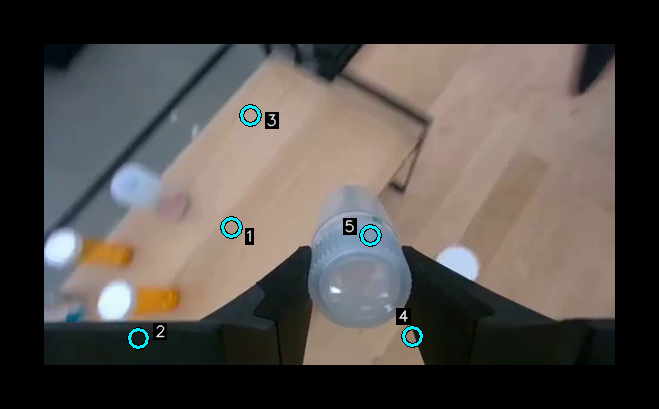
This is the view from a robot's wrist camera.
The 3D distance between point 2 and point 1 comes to 249mm.
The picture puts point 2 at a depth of 35mm.
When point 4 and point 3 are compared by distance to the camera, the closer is point 3.
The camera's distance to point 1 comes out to 273mm.
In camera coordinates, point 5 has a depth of 86mm.
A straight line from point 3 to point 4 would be 325mm long.
